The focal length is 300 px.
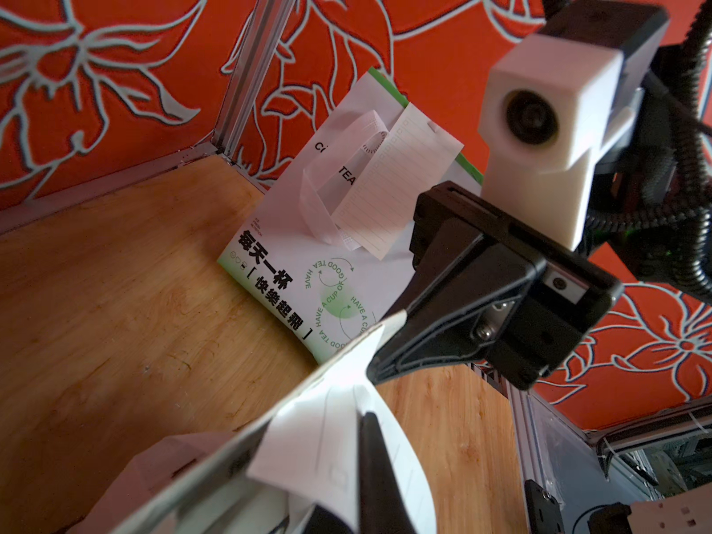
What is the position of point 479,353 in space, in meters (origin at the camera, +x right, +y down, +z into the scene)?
(0.068, 0.044, 0.164)

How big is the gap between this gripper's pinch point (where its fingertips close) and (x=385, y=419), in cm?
1.1

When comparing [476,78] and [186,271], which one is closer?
[186,271]

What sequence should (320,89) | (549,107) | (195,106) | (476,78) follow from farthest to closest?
(320,89) > (195,106) > (476,78) > (549,107)

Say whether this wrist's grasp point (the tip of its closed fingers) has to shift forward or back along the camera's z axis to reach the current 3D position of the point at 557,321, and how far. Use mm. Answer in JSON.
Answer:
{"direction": "forward", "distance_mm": 43}

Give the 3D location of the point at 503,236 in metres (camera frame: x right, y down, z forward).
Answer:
(0.070, -0.014, 0.142)

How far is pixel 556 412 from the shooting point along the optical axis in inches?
27.23

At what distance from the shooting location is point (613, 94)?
0.286ft

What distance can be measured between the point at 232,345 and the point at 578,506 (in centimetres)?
65.5

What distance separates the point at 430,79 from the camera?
441 mm

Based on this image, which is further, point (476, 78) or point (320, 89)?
point (320, 89)

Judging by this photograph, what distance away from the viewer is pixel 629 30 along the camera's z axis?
0.082 metres

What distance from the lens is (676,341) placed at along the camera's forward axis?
1.766 feet

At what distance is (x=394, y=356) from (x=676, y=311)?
2.172 ft

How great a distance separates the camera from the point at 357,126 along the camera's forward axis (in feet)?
0.988

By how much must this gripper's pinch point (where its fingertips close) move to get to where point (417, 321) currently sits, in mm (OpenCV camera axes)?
(25, -26, 31)

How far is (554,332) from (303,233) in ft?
0.817

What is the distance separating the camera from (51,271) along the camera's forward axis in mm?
283

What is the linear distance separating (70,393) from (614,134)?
1.231 ft

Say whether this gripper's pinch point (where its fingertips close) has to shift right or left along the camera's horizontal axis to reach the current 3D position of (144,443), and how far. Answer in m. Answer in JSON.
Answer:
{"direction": "left", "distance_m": 0.176}

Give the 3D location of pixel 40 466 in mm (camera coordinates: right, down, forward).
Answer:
(-221, 131, 216)

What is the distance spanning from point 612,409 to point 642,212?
71.6 cm

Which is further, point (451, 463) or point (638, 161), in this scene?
point (451, 463)

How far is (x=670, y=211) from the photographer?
154 mm

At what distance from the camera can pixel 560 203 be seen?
127mm

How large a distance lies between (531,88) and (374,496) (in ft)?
0.360

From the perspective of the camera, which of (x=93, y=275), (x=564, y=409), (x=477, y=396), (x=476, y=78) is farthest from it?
(x=564, y=409)
